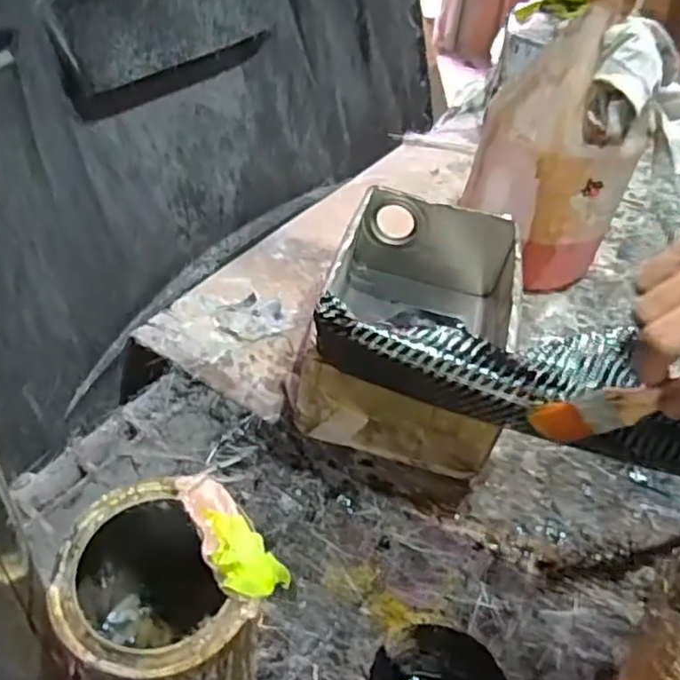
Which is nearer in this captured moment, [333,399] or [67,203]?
[333,399]

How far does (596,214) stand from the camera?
2.102 feet

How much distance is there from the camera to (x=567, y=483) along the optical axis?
54.1 centimetres

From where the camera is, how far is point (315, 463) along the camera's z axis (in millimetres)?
538

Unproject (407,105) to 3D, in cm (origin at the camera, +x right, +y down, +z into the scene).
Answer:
(21.5, -77.5, 208.8)

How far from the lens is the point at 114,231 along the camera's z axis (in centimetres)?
135.3

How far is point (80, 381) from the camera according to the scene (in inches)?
52.09

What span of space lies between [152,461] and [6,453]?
0.818 m

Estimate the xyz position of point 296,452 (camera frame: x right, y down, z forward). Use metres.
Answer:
(-0.040, 0.097, 0.547)

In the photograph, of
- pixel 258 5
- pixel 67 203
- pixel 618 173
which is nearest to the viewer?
pixel 618 173

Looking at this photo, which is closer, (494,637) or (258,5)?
(494,637)

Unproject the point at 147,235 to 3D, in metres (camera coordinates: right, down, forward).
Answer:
(-0.446, -0.241, 1.425)

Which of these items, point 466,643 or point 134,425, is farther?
point 134,425

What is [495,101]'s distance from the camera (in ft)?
2.147

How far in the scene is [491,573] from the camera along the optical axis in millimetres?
484

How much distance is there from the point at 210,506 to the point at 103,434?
241 millimetres

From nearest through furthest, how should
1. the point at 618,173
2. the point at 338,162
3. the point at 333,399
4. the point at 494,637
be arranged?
the point at 494,637 < the point at 333,399 < the point at 618,173 < the point at 338,162

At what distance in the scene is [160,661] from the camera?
29.1 centimetres

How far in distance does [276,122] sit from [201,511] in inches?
61.64

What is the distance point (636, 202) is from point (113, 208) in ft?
3.338

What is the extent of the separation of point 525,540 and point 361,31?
69.58 inches

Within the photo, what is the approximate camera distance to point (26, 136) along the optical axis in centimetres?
114.3

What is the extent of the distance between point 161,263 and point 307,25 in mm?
825
